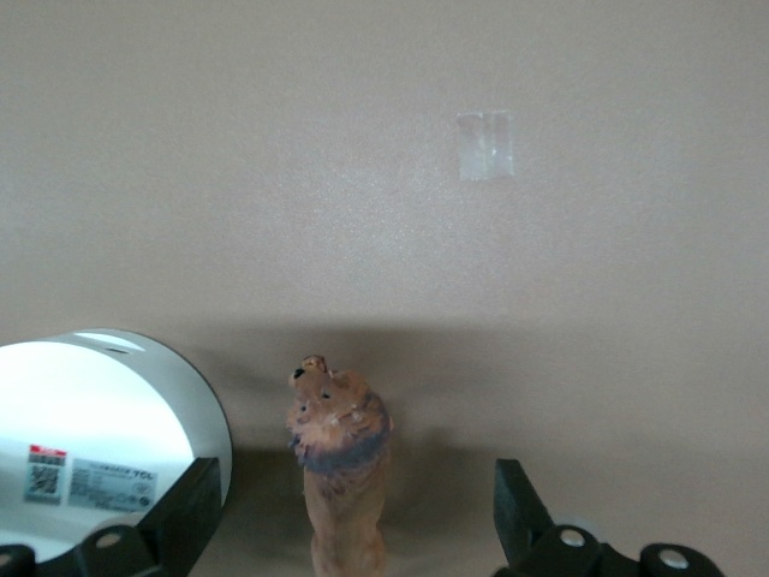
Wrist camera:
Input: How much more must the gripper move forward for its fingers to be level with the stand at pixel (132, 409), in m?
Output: 0.013 meters
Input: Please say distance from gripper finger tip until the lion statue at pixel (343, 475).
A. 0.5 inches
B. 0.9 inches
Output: B
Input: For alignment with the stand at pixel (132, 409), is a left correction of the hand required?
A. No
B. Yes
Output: B
